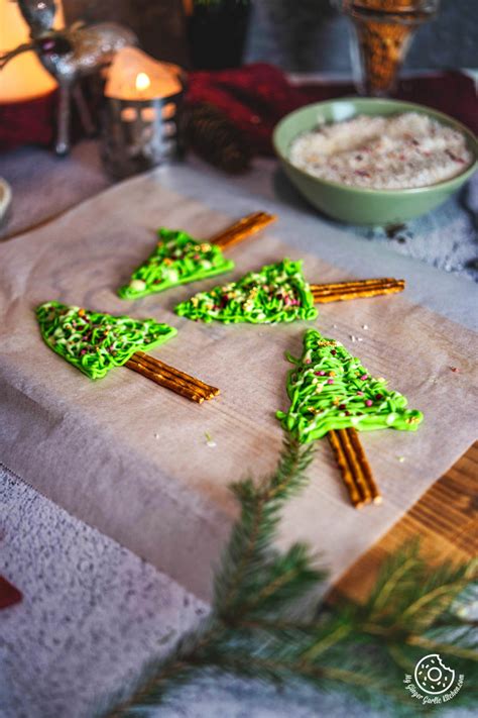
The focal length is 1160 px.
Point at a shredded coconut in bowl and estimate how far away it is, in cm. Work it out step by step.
Location: (382, 152)
Opposite edges: (289, 155), (471, 152)
Size in the image = sqrt((471 - 289)^2 + (155 - 152)^2) = 182 px
Real size: about 11.2 cm
Distance = focal length * real size / size in the image = 1160 * 11.2 / 182 = 71.4 cm
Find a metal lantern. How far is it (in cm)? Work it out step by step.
Location: (141, 113)
Opposite edges: (133, 174), (147, 56)
Size in the image = sqrt((147 - 133)^2 + (174 - 56)^2) = 119 px
Real size: about 7.6 cm
Distance = focal length * real size / size in the image = 1160 * 7.6 / 119 = 74.1 cm
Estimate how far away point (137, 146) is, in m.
0.748
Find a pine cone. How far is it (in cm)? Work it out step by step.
Location: (216, 139)
Opposite edges: (189, 110), (245, 170)
Size in the image = sqrt((245 - 189)^2 + (170 - 110)^2) = 82 px
Real size: about 5.5 cm
Distance = focal length * real size / size in the image = 1160 * 5.5 / 82 = 77.8 cm
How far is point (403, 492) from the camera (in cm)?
54.2
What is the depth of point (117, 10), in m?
0.842
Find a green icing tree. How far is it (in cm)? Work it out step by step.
Location: (339, 394)
Opposite edges: (288, 376), (420, 422)
Size in the image = sqrt((420 - 288)^2 + (422 - 376)^2) = 140 px
Real size: about 6.9 cm
Distance = focal length * real size / size in the image = 1160 * 6.9 / 140 = 57.2 cm
